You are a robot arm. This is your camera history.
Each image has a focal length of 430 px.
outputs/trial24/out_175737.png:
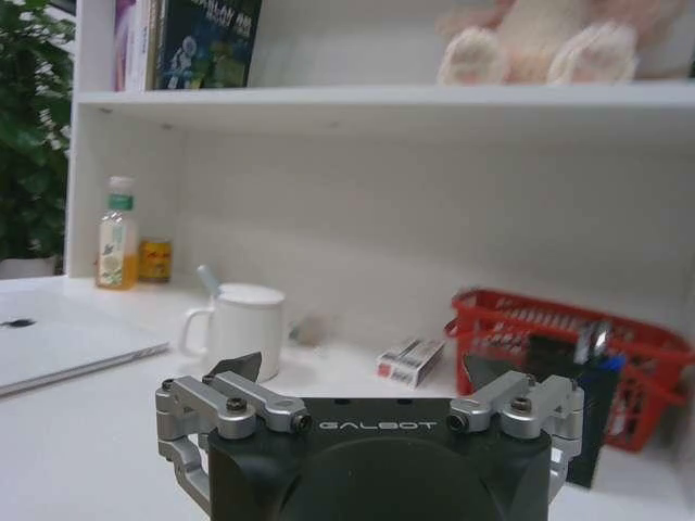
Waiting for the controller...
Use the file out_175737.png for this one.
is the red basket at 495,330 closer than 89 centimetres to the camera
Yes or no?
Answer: yes
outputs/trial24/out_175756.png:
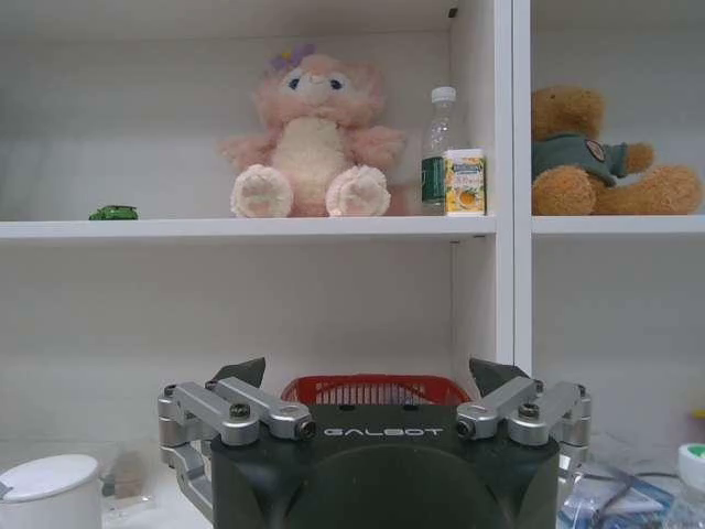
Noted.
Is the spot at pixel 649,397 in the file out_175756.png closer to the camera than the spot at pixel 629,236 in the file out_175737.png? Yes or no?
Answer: no
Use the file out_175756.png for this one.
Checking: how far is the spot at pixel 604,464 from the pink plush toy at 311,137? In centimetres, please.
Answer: 57.2 centimetres
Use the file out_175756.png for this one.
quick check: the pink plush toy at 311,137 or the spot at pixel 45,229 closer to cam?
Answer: the spot at pixel 45,229
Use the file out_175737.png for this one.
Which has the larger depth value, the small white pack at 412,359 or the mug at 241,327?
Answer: the small white pack
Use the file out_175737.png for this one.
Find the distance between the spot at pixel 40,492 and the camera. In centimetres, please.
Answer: 27.8 centimetres
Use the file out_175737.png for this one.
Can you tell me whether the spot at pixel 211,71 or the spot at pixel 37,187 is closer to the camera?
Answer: the spot at pixel 211,71
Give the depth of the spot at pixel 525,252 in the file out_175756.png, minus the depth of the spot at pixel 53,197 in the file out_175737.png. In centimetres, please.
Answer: -190.4 centimetres
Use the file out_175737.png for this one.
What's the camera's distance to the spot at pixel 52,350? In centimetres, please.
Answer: 46.6 centimetres
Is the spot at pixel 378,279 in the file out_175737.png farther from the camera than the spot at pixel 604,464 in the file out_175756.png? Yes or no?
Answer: yes
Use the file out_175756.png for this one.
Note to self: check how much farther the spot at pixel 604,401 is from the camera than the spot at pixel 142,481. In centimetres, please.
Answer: 12.8 centimetres
